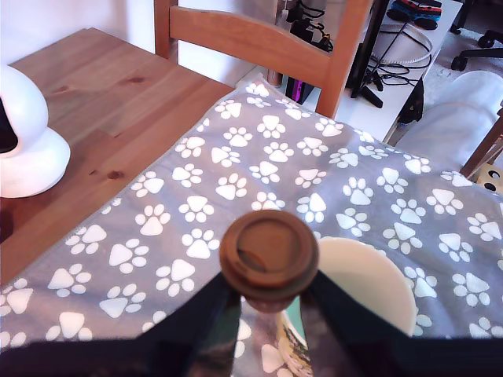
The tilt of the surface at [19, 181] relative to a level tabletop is 77 degrees.
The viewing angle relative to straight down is 40 degrees.
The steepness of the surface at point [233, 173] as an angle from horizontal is 10 degrees.
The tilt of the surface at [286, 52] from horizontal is 80 degrees.
